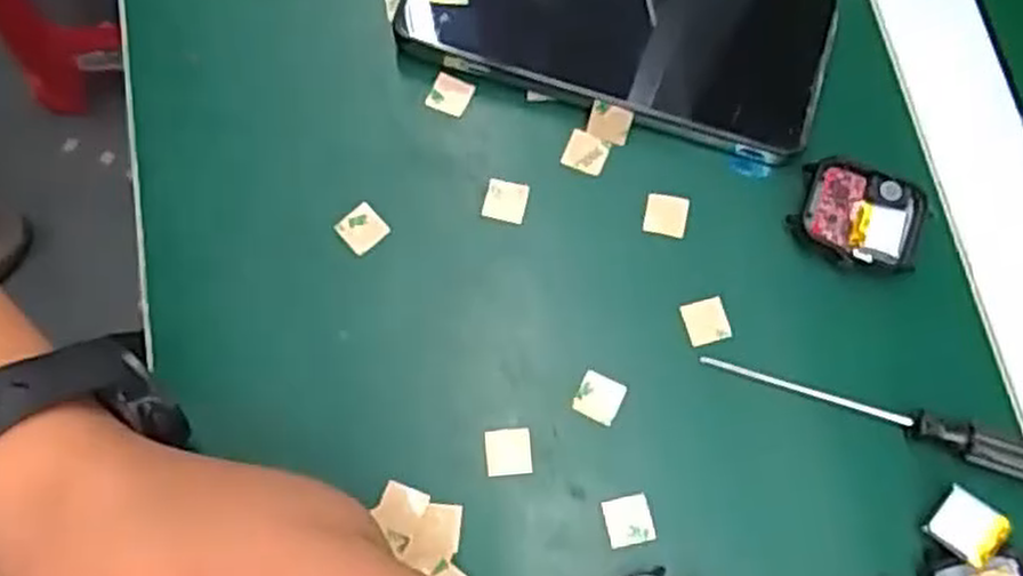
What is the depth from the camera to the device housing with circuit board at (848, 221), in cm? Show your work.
Opposite edges: (786, 217), (913, 260)
True span across the line of sight ~ 4.9 cm
Apparent span = sqrt((913 - 786)**2 + (260 - 217)**2) = 134 px
Focal length ~ 880 px
Distance = focal length * true span / apparent span = 880 * 4.9 / 134 = 32.2 cm
